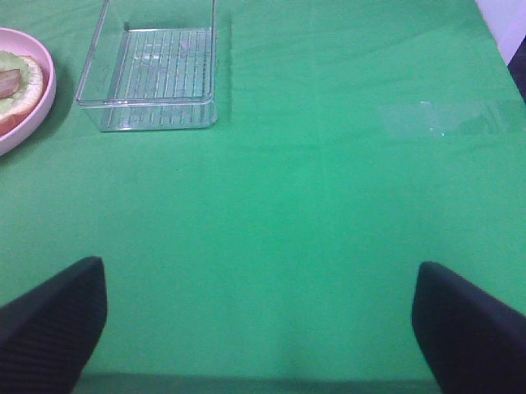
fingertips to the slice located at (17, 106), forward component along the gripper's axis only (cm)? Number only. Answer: 32.7
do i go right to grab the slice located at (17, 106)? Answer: nope
